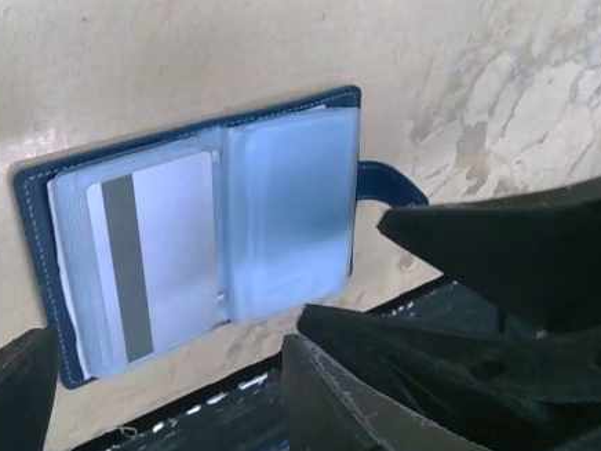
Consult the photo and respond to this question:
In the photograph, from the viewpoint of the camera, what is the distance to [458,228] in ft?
0.80

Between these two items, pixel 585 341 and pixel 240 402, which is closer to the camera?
pixel 585 341

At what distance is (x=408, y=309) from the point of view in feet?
1.24

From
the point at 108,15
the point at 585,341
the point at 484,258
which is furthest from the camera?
the point at 484,258

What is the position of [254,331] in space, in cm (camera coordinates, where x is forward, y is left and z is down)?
(30.6, 2.5, 5.5)

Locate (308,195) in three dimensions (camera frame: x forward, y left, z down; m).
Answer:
(0.266, -0.002, -0.013)

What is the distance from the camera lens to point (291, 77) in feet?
0.84

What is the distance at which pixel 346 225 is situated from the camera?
290 mm

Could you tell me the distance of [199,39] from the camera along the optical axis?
223mm

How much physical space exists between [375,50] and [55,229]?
16.5 centimetres

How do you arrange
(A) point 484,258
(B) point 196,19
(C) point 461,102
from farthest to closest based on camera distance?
(C) point 461,102 > (A) point 484,258 > (B) point 196,19

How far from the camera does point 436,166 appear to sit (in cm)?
34.4

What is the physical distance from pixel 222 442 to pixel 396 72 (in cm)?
21.1

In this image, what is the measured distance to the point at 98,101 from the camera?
8.11 inches

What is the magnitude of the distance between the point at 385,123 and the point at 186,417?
17.8 cm

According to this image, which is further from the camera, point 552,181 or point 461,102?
point 552,181

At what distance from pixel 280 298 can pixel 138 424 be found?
0.308ft

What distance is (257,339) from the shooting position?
1.015 feet

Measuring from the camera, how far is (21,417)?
105 millimetres

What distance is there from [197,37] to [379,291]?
19.5 cm

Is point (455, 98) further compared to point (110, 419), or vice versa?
point (455, 98)

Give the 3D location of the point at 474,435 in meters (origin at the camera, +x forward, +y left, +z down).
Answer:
(0.190, -0.052, 0.064)

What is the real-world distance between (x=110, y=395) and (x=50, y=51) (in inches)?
6.12
